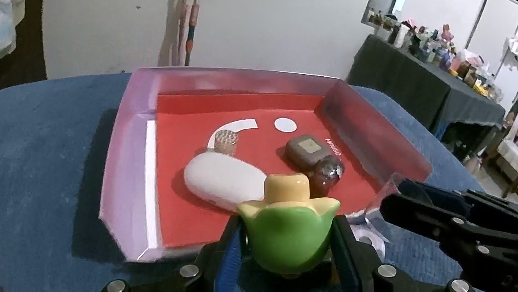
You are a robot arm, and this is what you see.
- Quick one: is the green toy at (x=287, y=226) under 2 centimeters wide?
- no
